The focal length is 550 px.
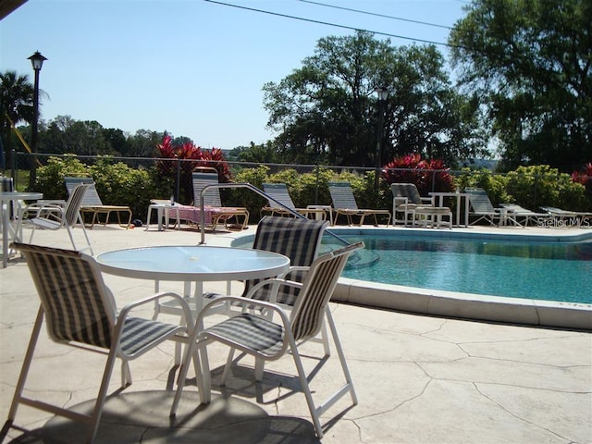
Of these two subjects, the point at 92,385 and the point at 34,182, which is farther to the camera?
the point at 34,182

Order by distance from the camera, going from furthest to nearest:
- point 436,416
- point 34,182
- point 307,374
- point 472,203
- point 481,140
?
point 481,140 > point 472,203 > point 34,182 > point 307,374 > point 436,416

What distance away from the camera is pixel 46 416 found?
229cm

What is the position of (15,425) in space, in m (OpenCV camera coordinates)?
(-1.11, 0.81, 2.18)

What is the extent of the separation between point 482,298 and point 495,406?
174cm

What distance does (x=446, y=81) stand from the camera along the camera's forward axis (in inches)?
1374

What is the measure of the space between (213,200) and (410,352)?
722 centimetres

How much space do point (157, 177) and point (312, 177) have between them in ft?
11.0

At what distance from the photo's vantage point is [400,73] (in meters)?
34.6

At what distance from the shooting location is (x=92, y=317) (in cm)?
205

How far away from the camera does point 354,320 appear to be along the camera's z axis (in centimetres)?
395

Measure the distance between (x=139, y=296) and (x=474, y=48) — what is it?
24989mm

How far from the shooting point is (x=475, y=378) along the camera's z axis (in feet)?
9.41

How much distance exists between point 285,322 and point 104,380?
684mm

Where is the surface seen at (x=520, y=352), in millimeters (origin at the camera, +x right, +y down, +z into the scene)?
(1369, 799, 3346)

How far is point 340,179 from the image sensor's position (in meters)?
12.6

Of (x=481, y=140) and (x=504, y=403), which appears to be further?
(x=481, y=140)

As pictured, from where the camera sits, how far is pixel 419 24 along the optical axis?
19703 mm

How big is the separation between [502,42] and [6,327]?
26313 mm

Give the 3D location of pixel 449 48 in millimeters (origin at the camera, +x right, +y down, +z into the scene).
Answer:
(7547, -8550, 27031)

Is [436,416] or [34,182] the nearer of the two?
[436,416]

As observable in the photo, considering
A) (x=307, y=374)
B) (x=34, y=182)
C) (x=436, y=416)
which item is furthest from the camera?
(x=34, y=182)

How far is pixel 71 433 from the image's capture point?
2145mm
